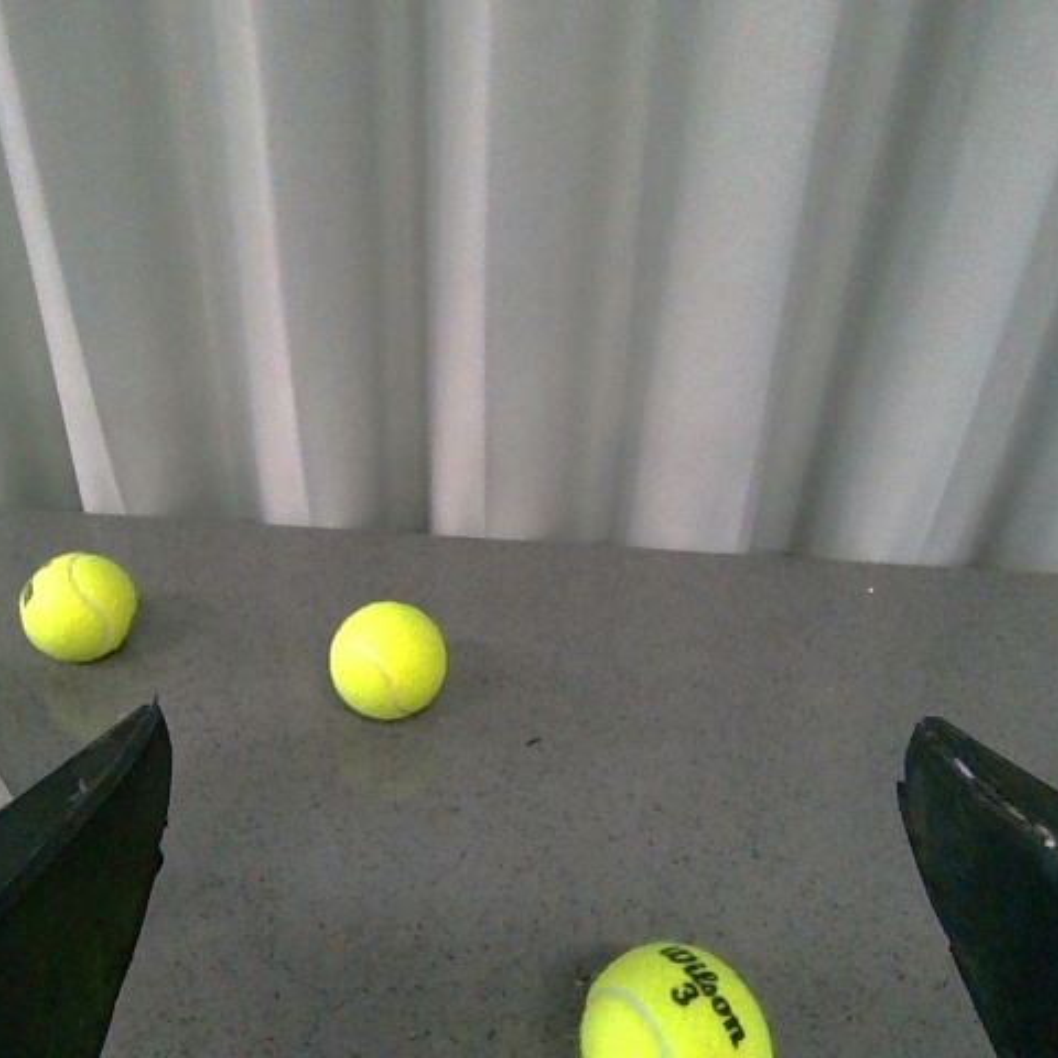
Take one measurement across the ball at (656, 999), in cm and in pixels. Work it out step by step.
Real span: about 6.1 cm
Edges: (587, 999), (754, 999)
Span in pixels = 754 - 587 = 167 px
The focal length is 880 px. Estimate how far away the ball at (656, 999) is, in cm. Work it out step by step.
Depth = focal length * real span / span in pixels = 880 * 6.1 / 167 = 32.1 cm
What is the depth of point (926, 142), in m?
0.564
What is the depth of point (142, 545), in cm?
70.3
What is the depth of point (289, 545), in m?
0.707
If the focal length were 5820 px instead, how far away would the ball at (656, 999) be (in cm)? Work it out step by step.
Depth = focal length * real span / span in pixels = 5820 * 6.1 / 167 = 212.6 cm
